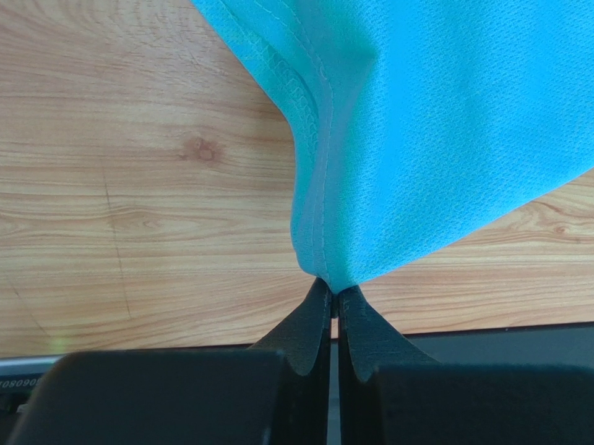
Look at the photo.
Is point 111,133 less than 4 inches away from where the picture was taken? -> no
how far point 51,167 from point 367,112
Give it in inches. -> 5.0 inches
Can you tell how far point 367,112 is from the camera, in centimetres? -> 13.0 centimetres
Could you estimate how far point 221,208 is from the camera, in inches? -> 7.2 inches
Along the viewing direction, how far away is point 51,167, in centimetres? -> 16.8 centimetres
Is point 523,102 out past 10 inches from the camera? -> no
